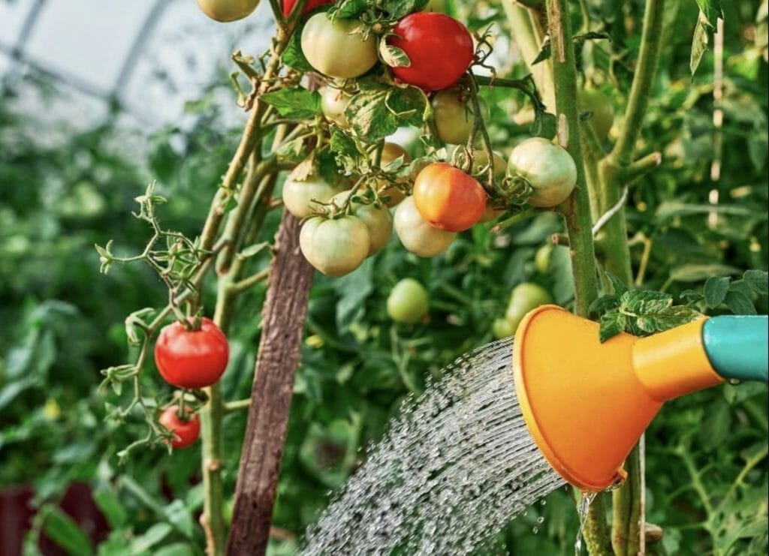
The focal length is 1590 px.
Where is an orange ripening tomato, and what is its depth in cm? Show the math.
Location: (448, 197)
Endpoints: (417, 175), (480, 219)
Apparent size = √((480 - 417)² + (219 - 175)²) = 77 px
Real size ≈ 5.3 cm
Depth = focal length × real size / apparent size = 1590 × 5.3 / 77 = 109.4 cm
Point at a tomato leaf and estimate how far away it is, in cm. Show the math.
Location: (699, 43)
Endpoints: (693, 74), (704, 14)
Apparent size = √((704 - 693)² + (74 - 14)²) = 61 px
Real size ≈ 4.3 cm
Depth = focal length × real size / apparent size = 1590 × 4.3 / 61 = 112.1 cm
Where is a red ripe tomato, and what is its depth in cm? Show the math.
Location: (432, 50)
Endpoints: (401, 20), (460, 76)
Apparent size = √((460 - 401)² + (76 - 20)²) = 81 px
Real size ≈ 5.8 cm
Depth = focal length × real size / apparent size = 1590 × 5.8 / 81 = 113.9 cm
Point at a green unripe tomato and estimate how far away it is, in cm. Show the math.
Location: (338, 46)
Endpoints: (301, 31), (375, 64)
Apparent size = √((375 - 301)² + (64 - 31)²) = 81 px
Real size ≈ 5.7 cm
Depth = focal length × real size / apparent size = 1590 × 5.7 / 81 = 111.9 cm
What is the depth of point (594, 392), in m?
1.069
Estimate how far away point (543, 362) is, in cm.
107.0
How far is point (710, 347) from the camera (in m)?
0.996
